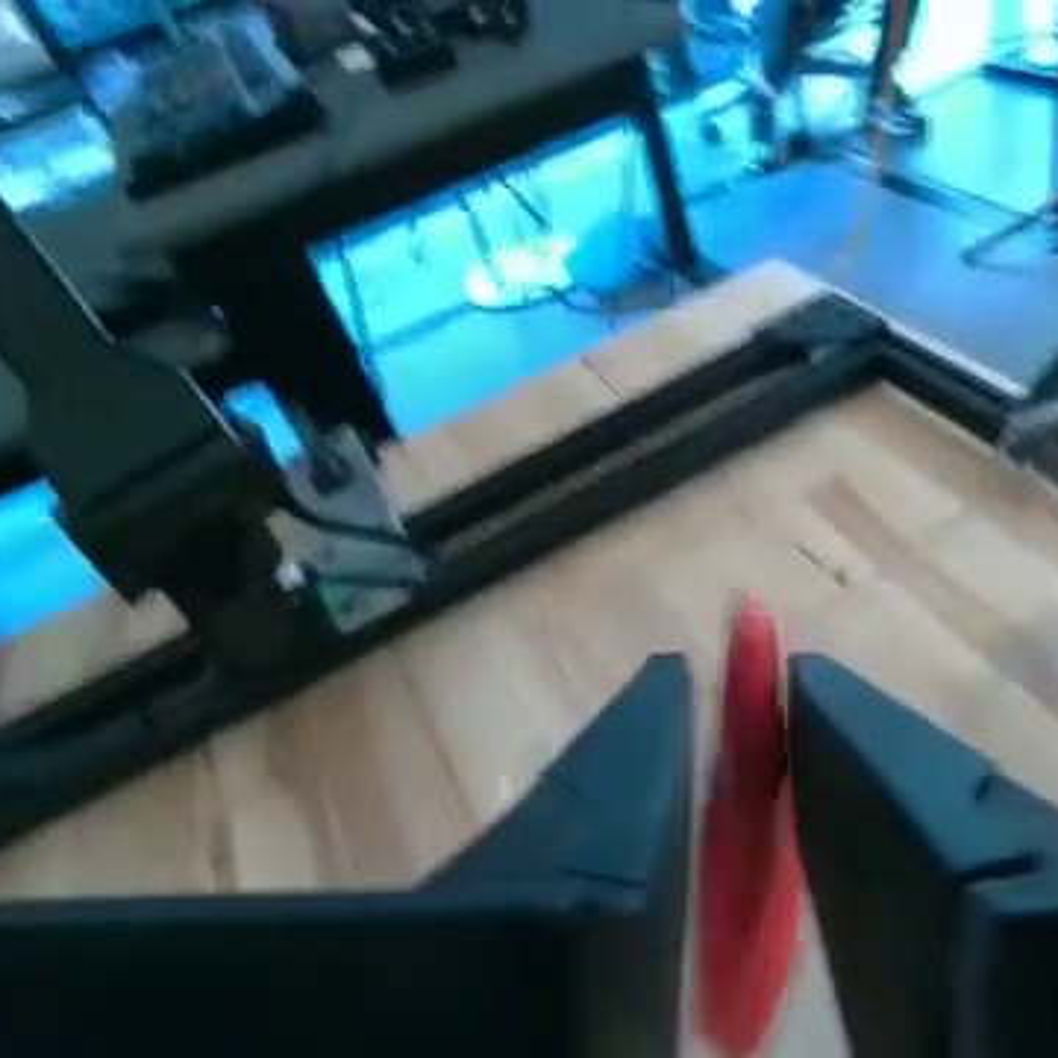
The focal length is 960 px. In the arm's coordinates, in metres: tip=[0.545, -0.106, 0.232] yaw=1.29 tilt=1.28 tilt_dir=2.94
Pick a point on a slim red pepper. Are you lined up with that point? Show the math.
Slim red pepper: pixel (742, 771)
Going straight down, the gripper lands at: (759, 694)
Offset right in the picture: about -0.003 m
Offset up in the picture: about -0.008 m
Picture right, in the arm's axes = (cos(yaw), sin(yaw)) = (cos(1.29), sin(1.29)) = (0.277, 0.961)
Picture up, in the arm's axes = (-sin(yaw), cos(yaw)) = (-0.961, 0.277)
Move = offset right * picture right + offset up * picture up = -0.003 * (0.277, 0.961) + (-0.008) * (-0.961, 0.277) = (0.007, -0.005) m
New position = tip + move = (0.545, -0.106) + (0.007, -0.005) = (0.552, -0.111) m
Distance to move = sqrt(0.007^2 + (-0.005)^2) = 0.009 m
Lined up (within 0.02 m)? 0.009 < 0.02, so yes
